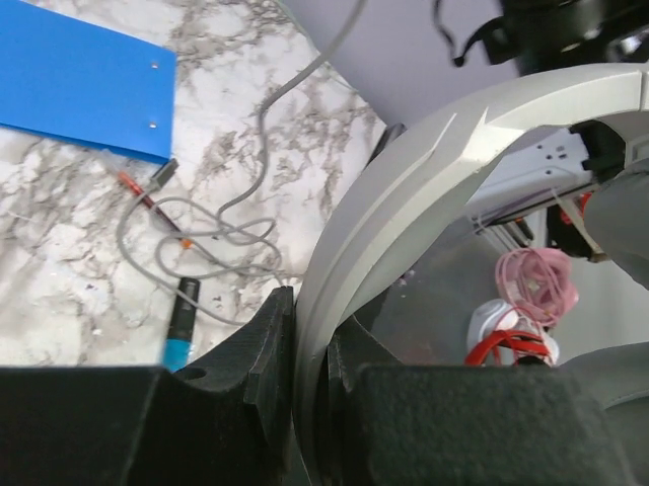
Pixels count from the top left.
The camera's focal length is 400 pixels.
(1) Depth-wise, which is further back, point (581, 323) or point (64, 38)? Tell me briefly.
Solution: That would be point (581, 323).
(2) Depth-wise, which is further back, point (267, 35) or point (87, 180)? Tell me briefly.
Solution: That would be point (267, 35).
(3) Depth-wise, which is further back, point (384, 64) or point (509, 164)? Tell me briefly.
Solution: That would be point (384, 64).
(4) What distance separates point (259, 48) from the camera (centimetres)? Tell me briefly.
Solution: Maybe 66.0 centimetres.
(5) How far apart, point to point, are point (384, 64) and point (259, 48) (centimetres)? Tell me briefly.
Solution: Just about 24.5 centimetres.
